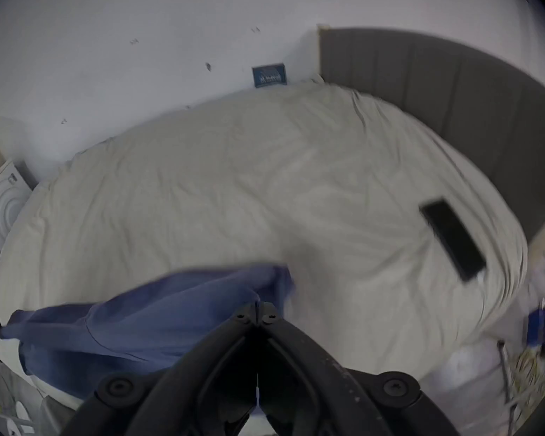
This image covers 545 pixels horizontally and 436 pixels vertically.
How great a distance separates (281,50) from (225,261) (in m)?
1.105

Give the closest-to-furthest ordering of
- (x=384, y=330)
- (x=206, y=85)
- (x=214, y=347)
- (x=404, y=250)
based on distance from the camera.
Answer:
(x=214, y=347)
(x=384, y=330)
(x=404, y=250)
(x=206, y=85)

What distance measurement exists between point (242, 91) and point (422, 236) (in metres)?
1.008

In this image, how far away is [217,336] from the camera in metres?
0.071

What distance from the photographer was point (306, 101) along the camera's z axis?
625mm

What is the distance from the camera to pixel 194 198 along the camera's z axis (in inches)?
14.09

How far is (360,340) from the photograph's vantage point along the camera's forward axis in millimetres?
188

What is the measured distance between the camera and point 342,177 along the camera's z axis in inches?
13.76

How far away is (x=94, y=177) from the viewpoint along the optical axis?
0.508m

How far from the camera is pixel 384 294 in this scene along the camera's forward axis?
0.216 meters

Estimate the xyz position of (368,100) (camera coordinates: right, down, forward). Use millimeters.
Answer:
(319, -383, 533)

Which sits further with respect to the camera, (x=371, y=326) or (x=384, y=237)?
(x=384, y=237)

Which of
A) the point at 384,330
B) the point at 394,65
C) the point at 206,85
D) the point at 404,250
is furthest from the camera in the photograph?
the point at 206,85

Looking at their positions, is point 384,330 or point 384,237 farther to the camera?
point 384,237

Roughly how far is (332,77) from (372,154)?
25.44 inches

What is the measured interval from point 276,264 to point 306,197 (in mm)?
130

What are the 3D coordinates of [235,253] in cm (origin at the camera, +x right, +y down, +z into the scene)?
(-5.2, 5.0, 27.7)

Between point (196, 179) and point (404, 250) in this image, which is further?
point (196, 179)

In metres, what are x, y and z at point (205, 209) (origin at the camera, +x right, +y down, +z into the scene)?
(-0.117, -0.015, 0.335)

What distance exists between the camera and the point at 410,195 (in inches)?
12.05

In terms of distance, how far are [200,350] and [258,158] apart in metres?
0.394

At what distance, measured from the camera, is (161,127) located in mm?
698
